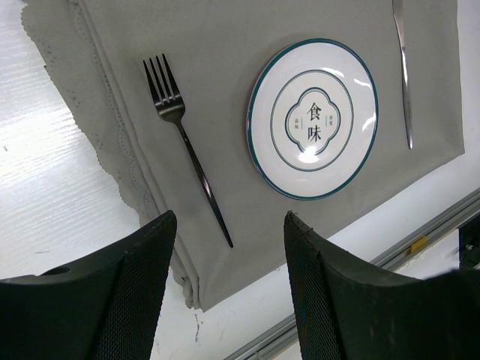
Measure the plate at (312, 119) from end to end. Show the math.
True size ≈ 17.9 cm
Edges: (312, 39), (312, 199)
Size in the image = 199 − 39 = 160 px
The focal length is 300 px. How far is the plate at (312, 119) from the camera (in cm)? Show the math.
Depth = focal length × true size / size in the image = 300 × 17.9 / 160 = 33.6 cm
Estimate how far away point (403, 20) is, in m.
0.368
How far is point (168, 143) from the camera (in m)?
0.286
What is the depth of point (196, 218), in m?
0.312
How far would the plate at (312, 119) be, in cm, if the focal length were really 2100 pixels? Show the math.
Depth = focal length × true size / size in the image = 2100 × 17.9 / 160 = 234.9 cm
